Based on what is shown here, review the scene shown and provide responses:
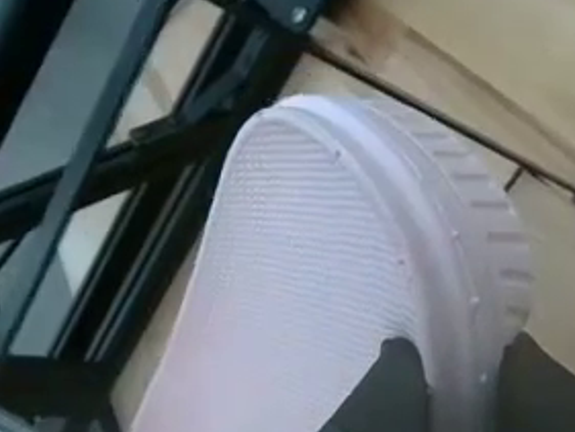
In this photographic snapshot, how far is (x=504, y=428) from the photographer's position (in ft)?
0.28

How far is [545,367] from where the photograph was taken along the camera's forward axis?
3.38 inches

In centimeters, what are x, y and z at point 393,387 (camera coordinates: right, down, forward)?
(1.3, 2.1, 8.1)

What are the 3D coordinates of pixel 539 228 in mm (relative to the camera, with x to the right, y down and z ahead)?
(103, 5, 258)

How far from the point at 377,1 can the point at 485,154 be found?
125 millimetres

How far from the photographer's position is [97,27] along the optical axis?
2.359 feet

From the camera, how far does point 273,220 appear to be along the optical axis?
6.07 inches

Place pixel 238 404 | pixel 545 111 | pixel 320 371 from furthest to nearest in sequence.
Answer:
1. pixel 545 111
2. pixel 238 404
3. pixel 320 371

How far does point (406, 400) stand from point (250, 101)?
0.35m

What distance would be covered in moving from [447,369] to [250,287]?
0.08 metres

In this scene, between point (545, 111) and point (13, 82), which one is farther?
point (13, 82)

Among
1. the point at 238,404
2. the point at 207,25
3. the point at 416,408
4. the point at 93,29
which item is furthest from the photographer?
the point at 93,29

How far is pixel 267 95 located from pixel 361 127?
0.988 ft

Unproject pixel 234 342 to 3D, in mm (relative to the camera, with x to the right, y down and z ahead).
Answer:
(-13, 32, 170)

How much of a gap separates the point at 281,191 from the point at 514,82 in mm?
175

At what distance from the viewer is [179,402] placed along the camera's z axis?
187 mm

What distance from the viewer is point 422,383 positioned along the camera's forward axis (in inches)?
3.27

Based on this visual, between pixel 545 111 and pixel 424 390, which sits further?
pixel 545 111

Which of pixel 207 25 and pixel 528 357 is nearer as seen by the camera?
pixel 528 357

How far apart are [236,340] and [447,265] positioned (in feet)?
0.28

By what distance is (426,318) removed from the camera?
9.4 centimetres

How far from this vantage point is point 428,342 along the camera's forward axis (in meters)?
0.09

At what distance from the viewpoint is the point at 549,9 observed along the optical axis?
27.6 centimetres
